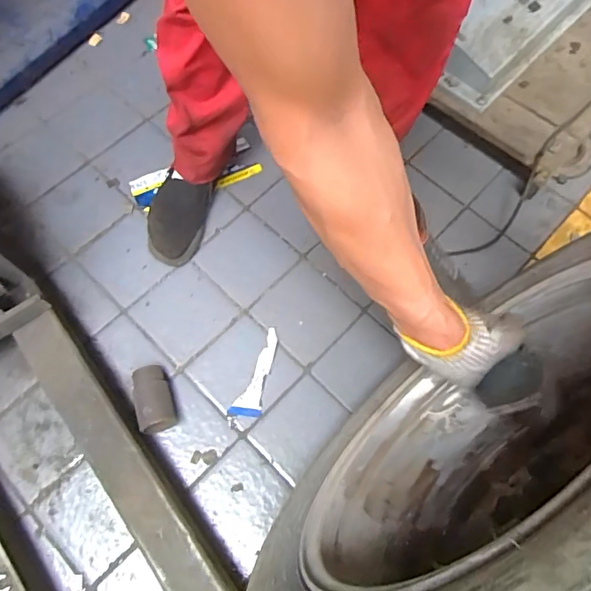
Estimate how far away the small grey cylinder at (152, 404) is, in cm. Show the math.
Edge pixels: (144, 365), (161, 431)
Physical span ~ 11.0 cm
Apparent span = sqrt((161 - 144)**2 + (431 - 365)**2) = 68 px
Focal length ~ 480 px
Distance = focal length * physical span / apparent span = 480 * 11.0 / 68 = 77.6 cm
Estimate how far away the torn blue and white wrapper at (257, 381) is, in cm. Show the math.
Edge pixels: (274, 328), (229, 417)
Physical span ~ 17.1 cm
Apparent span = sqrt((274 - 229)**2 + (417 - 328)**2) = 100 px
Distance = focal length * physical span / apparent span = 480 * 17.1 / 100 = 82.1 cm
